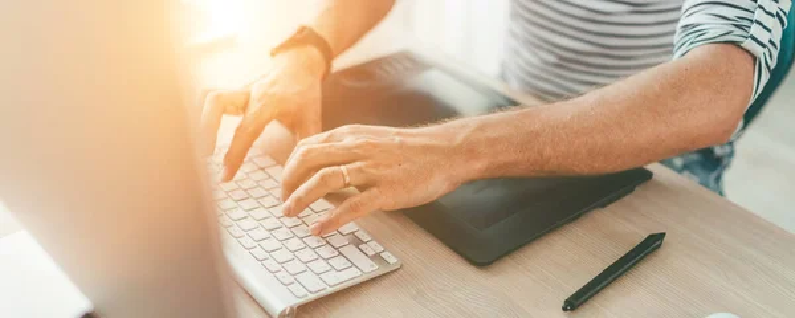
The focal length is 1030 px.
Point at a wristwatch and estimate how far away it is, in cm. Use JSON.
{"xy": [306, 41], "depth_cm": 127.2}
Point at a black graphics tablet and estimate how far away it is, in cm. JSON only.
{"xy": [480, 200], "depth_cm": 102.4}
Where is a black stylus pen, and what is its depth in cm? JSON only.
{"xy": [614, 270], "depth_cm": 95.6}
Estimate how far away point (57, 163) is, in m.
0.584
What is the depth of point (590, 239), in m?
1.006
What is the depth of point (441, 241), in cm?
98.9
